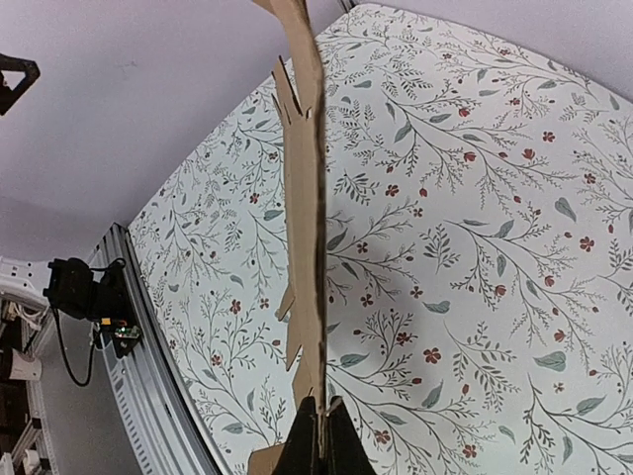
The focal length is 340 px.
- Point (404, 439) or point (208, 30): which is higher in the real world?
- point (208, 30)
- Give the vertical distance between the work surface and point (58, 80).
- around 29.5cm
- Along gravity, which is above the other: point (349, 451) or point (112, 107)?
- point (349, 451)
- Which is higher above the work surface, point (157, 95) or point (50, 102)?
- point (50, 102)
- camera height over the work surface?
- around 34.3cm
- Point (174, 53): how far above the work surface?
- around 15.9cm
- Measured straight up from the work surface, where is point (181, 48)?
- around 15.5cm
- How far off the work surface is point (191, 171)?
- around 0.0cm
